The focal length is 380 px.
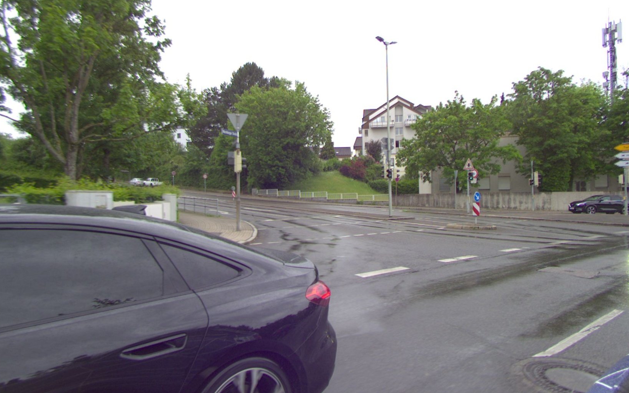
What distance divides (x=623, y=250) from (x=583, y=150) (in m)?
37.1

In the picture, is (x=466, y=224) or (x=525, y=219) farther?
(x=525, y=219)

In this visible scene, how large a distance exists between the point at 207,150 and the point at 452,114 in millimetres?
44454

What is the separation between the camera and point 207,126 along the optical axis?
231 ft

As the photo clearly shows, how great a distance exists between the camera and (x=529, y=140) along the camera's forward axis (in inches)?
1555

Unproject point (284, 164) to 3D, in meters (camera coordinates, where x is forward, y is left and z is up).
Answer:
(49.57, 3.90, 3.99)

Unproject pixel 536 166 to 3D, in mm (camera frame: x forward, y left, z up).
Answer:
(38252, -21866, 2844)

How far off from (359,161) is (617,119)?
35.7 m

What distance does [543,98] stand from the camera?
3653 centimetres

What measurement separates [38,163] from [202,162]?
36.2 m

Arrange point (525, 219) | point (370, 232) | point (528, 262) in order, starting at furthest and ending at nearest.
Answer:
1. point (525, 219)
2. point (370, 232)
3. point (528, 262)

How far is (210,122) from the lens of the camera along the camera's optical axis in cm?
6770

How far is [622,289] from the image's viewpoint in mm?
21975

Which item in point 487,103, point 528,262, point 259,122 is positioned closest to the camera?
point 528,262

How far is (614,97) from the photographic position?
3972cm

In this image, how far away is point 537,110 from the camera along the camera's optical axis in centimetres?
4012

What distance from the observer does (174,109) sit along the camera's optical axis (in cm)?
1566

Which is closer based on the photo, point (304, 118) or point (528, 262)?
point (528, 262)

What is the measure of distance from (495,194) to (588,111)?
34.5 feet

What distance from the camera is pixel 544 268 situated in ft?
26.7

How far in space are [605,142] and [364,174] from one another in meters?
34.9

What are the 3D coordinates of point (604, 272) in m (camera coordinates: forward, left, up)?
(7.85, -5.82, -1.47)

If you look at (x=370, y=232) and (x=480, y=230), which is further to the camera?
(x=480, y=230)
